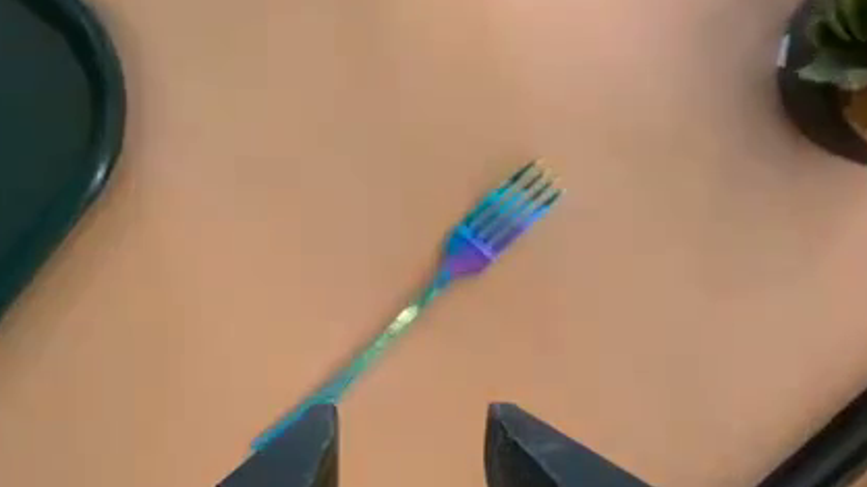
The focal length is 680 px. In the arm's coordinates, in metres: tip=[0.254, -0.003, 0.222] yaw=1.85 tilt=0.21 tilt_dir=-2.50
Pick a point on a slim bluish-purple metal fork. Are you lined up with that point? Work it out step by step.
Slim bluish-purple metal fork: at (517, 204)
Going straight down, the gripper lands at: (420, 280)
Error right in the picture ≈ 0.048 m
Error up in the picture ≈ 0.039 m
Picture right, in the arm's axes = (cos(yaw), sin(yaw)) = (cos(1.85), sin(1.85)) = (-0.276, 0.961)
Picture up, in the arm's axes = (-sin(yaw), cos(yaw)) = (-0.961, -0.276)
Move = error right · picture right + error up · picture up = 0.048 · (-0.276, 0.961) + 0.039 · (-0.961, -0.276) = (-0.051, 0.035) m
Target = tip + move = (0.254, -0.003) + (-0.051, 0.035) = (0.203, 0.032) m
Length of the move = √((-0.051)² + 0.035²) = 0.062 m
Lined up (within 0.02 m)? 0.062 ≥ 0.02, so no
